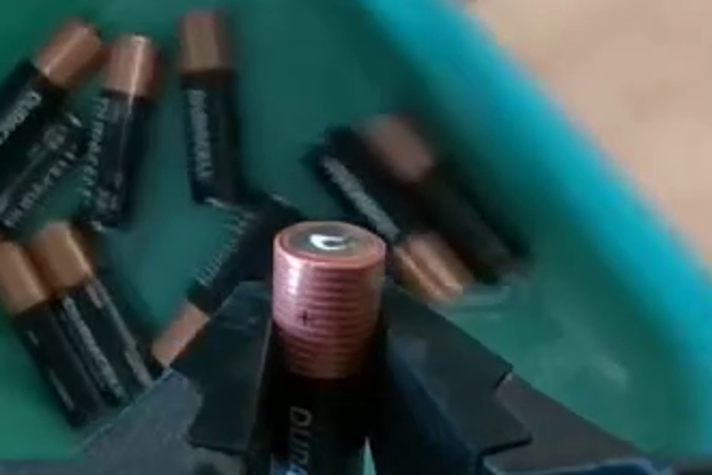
The estimated width of the dark Duracell battery at 119,130 is 1.4 centimeters.
The object referred to as the dark Duracell battery at 119,130 is roughly 4.9 centimeters long.
Along the camera's viewing axis, the dark Duracell battery at 119,130 is 17.5 centimeters out.
